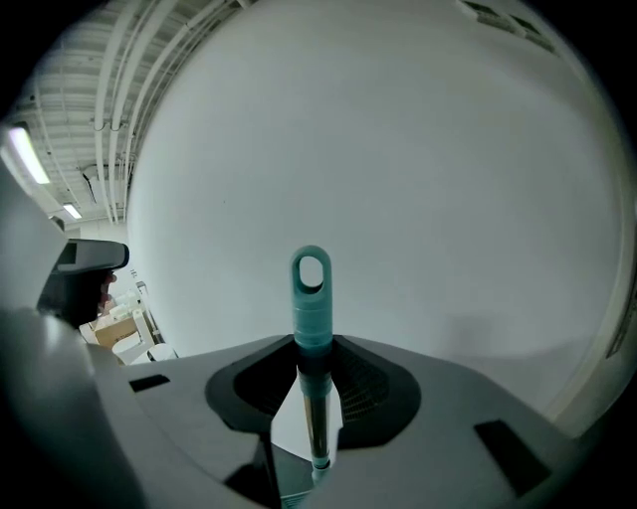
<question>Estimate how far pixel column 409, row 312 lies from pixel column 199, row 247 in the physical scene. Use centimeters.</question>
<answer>~38.3 cm</answer>
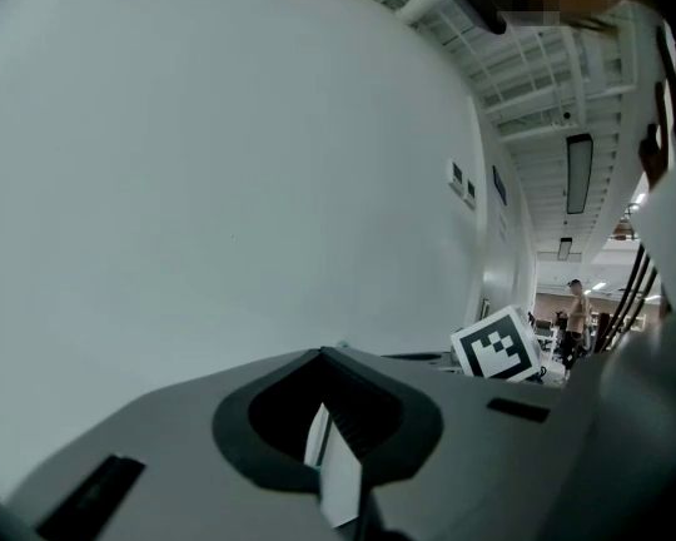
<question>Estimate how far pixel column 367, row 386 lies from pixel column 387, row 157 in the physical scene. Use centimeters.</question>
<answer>~40.1 cm</answer>
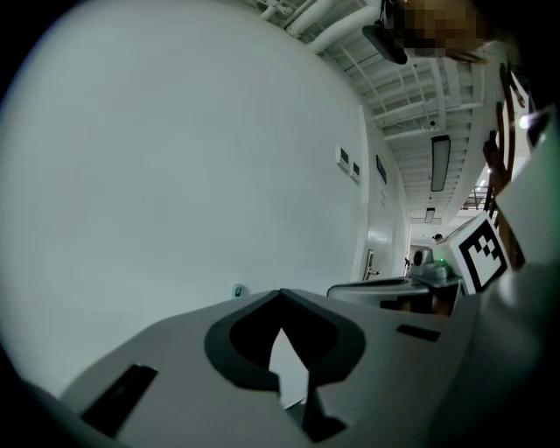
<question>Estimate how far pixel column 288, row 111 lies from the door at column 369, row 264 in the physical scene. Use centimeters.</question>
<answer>~85.6 cm</answer>
